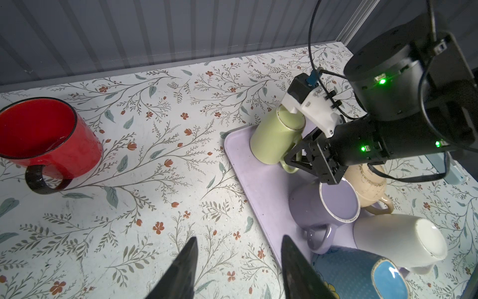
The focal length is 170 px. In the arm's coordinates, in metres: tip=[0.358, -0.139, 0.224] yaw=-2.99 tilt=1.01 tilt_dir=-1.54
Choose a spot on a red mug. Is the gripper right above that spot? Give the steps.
Red mug: at (49, 139)
Where the gripper would land: (213, 252)
Error right in the image ≈ -0.279 m
Error up in the image ≈ 0.151 m
Image right, in the arm's axes = (cos(yaw), sin(yaw)) = (cos(-2.99), sin(-2.99)) = (-0.989, -0.151)
Image up, in the arm's axes = (-sin(yaw), cos(yaw)) = (0.151, -0.989)
Move = error right × image right + error up × image up = -0.279 × (-0.989, -0.151) + 0.151 × (0.151, -0.989) = (0.299, -0.107) m
Goal = tip + move = (0.358, -0.139) + (0.299, -0.107) = (0.657, -0.246) m
Length of the move = √(0.299² + (-0.107)²) = 0.318 m
Lined up (within 0.02 m)? 0.318 ≥ 0.02, so no
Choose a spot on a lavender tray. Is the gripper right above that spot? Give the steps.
Lavender tray: at (258, 181)
Where the gripper would land: (213, 252)
Error right in the image ≈ 0.082 m
Error up in the image ≈ 0.116 m
Image right, in the arm's axes = (cos(yaw), sin(yaw)) = (cos(-2.99), sin(-2.99)) = (-0.989, -0.151)
Image up, in the arm's axes = (-sin(yaw), cos(yaw)) = (0.151, -0.989)
Move = error right × image right + error up × image up = 0.082 × (-0.989, -0.151) + 0.116 × (0.151, -0.989) = (-0.064, -0.127) m
Goal = tip + move = (0.358, -0.139) + (-0.064, -0.127) = (0.294, -0.266) m
Length of the move = √((-0.064)² + (-0.127)²) = 0.142 m
Lined up (within 0.02 m)? 0.142 ≥ 0.02, so no
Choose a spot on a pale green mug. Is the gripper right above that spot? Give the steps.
Pale green mug: at (274, 137)
Where the gripper would land: (213, 252)
Error right in the image ≈ 0.091 m
Error up in the image ≈ 0.165 m
Image right, in the arm's axes = (cos(yaw), sin(yaw)) = (cos(-2.99), sin(-2.99)) = (-0.989, -0.151)
Image up, in the arm's axes = (-sin(yaw), cos(yaw)) = (0.151, -0.989)
Move = error right × image right + error up × image up = 0.091 × (-0.989, -0.151) + 0.165 × (0.151, -0.989) = (-0.065, -0.177) m
Goal = tip + move = (0.358, -0.139) + (-0.065, -0.177) = (0.293, -0.316) m
Length of the move = √((-0.065)² + (-0.177)²) = 0.189 m
Lined up (within 0.02 m)? 0.189 ≥ 0.02, so no
